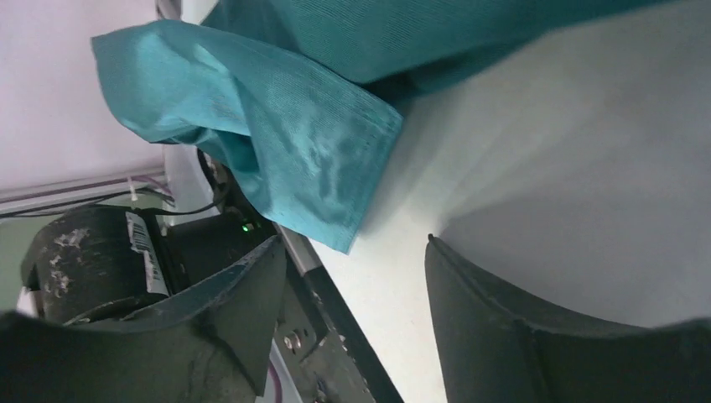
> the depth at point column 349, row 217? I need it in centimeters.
16.4 cm from the camera.
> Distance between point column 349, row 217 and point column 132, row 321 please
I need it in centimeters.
It comes to 10.4 cm.
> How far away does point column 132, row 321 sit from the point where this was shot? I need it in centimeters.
Depth: 6.9 cm.
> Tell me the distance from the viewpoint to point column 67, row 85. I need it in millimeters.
Somewhere near 431 mm.
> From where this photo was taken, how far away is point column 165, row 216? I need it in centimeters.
Somewhere near 27.9 cm.
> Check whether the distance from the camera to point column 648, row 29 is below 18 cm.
yes
